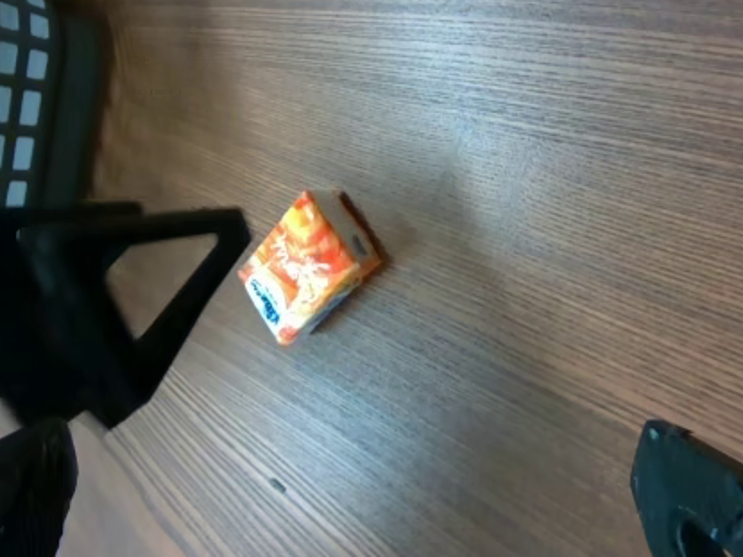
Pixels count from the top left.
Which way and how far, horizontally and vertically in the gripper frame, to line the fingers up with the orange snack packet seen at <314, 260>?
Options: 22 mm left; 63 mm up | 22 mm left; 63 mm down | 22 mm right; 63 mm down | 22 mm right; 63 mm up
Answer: 22 mm left; 63 mm down
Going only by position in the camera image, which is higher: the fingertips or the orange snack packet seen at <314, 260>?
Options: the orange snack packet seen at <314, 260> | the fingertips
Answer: the orange snack packet seen at <314, 260>
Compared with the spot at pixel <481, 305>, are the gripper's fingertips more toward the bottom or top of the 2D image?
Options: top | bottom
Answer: bottom
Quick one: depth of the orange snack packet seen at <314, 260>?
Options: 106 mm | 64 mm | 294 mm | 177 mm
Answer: 294 mm
